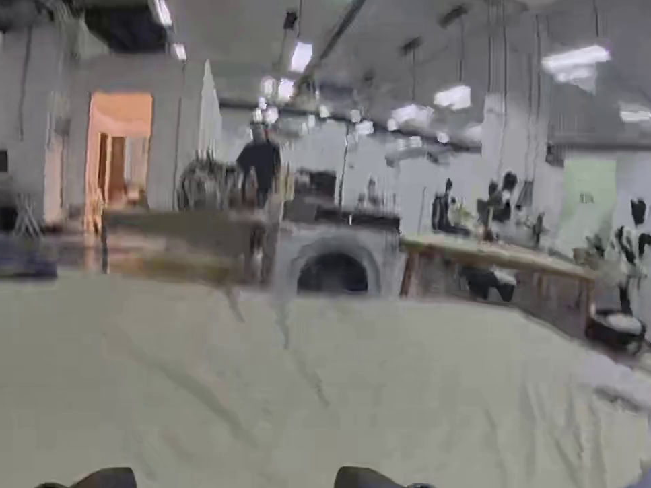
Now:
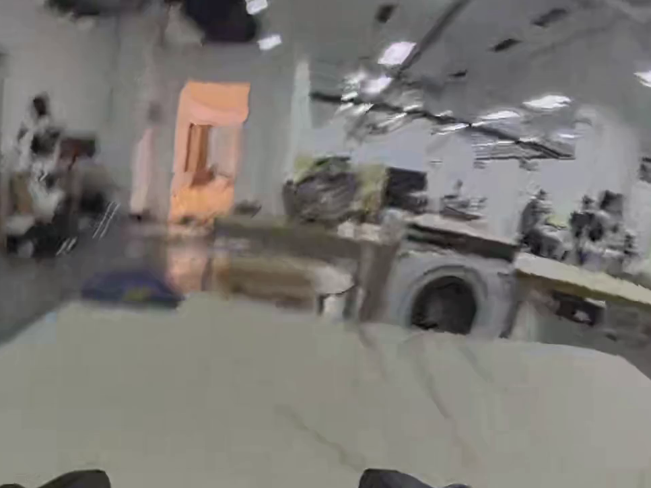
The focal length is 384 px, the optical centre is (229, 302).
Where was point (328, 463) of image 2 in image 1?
[153, 382]
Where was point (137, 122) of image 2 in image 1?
[47, 135]
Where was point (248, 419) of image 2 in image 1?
[88, 353]
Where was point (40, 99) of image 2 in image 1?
out of view
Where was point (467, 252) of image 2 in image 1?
[351, 225]
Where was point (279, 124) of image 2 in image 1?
[187, 132]
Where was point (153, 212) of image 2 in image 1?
[66, 224]
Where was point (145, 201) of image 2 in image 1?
[58, 213]
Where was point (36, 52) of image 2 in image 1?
out of view
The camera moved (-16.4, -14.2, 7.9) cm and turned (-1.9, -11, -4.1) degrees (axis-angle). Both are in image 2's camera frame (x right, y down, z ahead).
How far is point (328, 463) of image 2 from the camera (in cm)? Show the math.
Same point in image 1: (153, 382)
Lens distortion: too large to triangulate
Estimated depth ≈ 54.3 cm
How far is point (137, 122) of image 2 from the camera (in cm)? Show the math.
Same point in image 1: (47, 135)
Lens distortion: too large to triangulate
Estimated depth ≈ 564.7 cm
